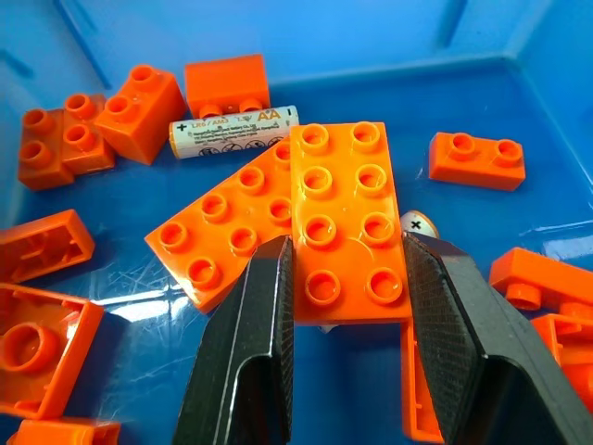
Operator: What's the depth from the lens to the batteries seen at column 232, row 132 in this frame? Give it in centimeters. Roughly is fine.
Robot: 14 cm
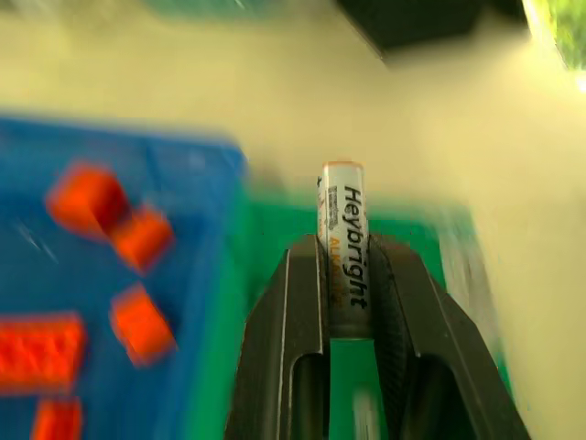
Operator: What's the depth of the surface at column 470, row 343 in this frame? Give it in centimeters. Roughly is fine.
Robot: 6 cm
